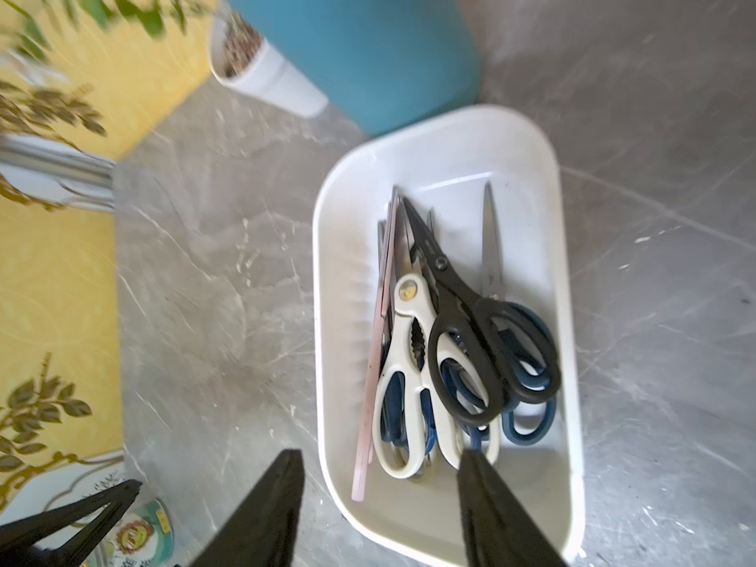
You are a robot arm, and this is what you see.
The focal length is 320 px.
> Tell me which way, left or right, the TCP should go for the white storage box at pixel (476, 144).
right
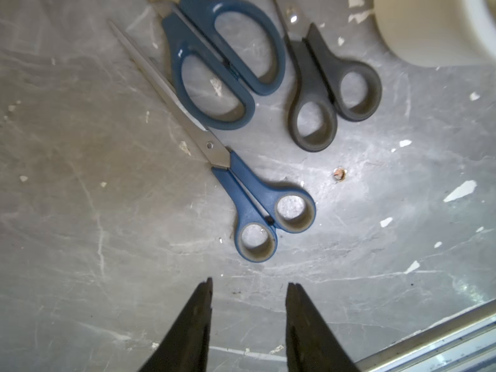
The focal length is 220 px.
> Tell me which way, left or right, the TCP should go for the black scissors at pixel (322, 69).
right
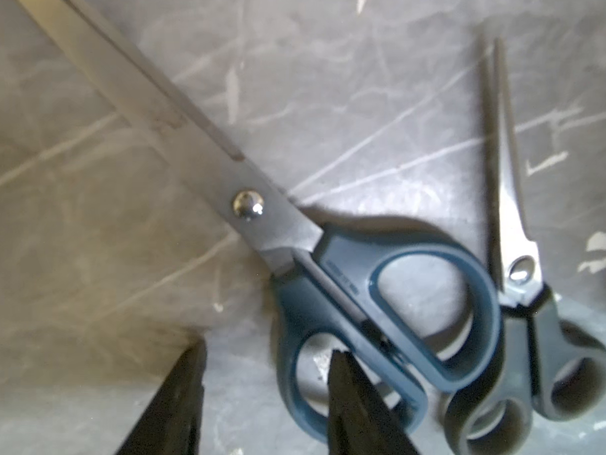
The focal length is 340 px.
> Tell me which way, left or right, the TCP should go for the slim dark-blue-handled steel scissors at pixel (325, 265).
right
